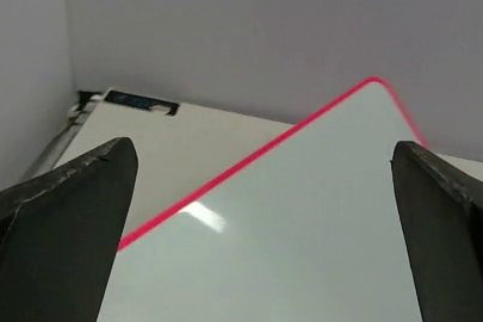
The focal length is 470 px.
### find the forward offset of the board at (288,272) from the fingertips along the gripper's pointing direction
Measure in mm.
The board at (288,272): 42 mm.

### Exercise: find the lateral displacement from the fingertips to the board at (288,272). Measure in mm.
About 12 mm to the right, I think.

